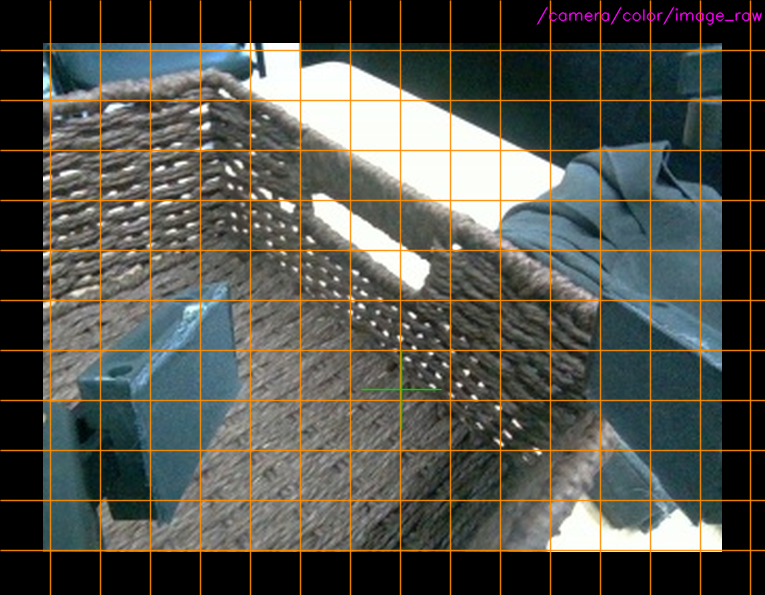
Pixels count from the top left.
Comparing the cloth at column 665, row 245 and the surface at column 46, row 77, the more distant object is the surface at column 46, row 77.
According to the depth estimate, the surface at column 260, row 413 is 24 cm from the camera.
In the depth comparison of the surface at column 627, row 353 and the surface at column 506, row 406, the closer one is the surface at column 627, row 353.
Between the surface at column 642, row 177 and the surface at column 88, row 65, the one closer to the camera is the surface at column 642, row 177.
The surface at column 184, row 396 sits 8 cm from the camera.
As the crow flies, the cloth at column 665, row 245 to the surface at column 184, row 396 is 37 cm.
